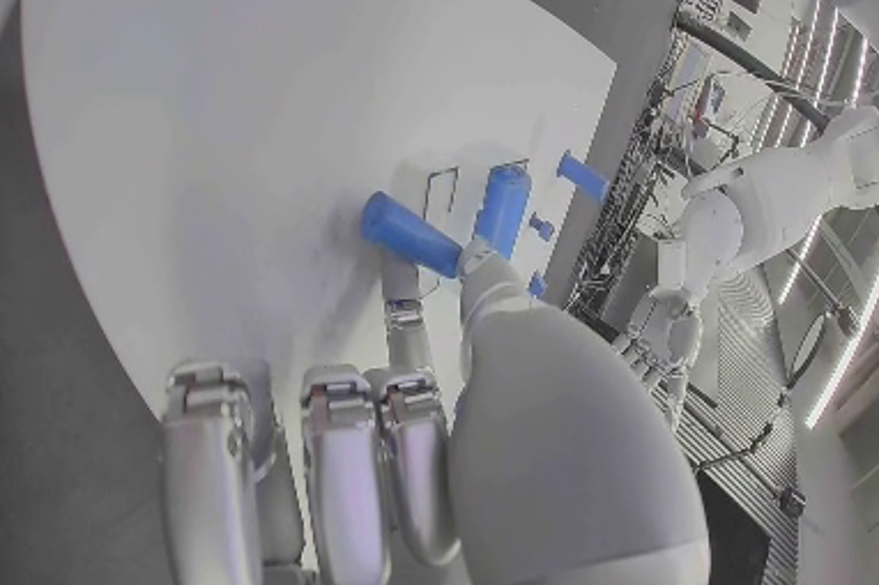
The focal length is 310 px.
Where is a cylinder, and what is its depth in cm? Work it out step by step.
Pixel: (500, 215)
Edge pixels: (483, 203), (523, 215)
Size in the image = sqrt((523 - 483)^2 + (215 - 203)^2) = 42 px
Physical size: about 2.3 cm
Depth = focal length * physical size / size in the image = 310 * 2.3 / 42 = 17.0 cm
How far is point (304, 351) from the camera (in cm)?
12.1
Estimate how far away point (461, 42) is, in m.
0.109
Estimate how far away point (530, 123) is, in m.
0.183
